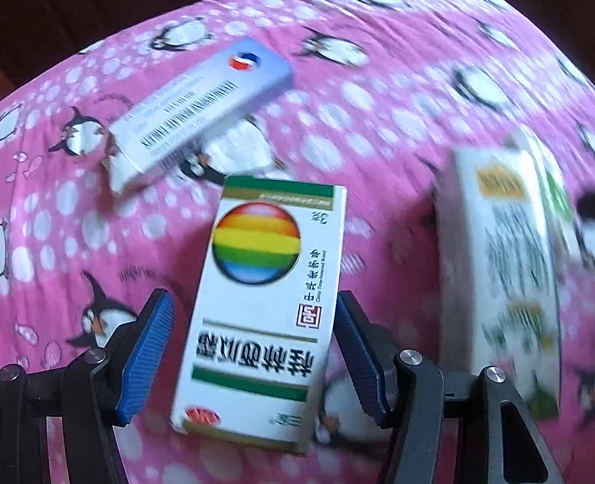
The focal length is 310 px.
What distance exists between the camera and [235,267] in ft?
0.36

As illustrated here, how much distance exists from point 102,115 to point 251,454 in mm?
224

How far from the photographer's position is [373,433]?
111mm

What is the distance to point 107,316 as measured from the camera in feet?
0.43

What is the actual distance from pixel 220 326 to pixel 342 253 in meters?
0.07

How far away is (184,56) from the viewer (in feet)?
0.62

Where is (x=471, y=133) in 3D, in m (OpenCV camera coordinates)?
(0.114, -0.066, 0.169)

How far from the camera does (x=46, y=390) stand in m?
0.06

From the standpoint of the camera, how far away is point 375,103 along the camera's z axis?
0.572 ft

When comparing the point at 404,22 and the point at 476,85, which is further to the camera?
the point at 404,22

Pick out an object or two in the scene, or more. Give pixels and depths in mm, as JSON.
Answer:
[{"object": "rainbow box", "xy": [261, 311], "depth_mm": 105}]

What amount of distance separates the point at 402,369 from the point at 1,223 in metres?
0.25

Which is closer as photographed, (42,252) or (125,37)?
(42,252)

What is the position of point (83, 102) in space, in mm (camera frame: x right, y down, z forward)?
(-161, -106, 178)

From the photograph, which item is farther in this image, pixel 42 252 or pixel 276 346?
pixel 42 252

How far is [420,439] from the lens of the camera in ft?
0.18

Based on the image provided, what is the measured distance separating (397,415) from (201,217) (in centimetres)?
12.3

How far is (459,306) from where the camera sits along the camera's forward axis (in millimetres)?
105
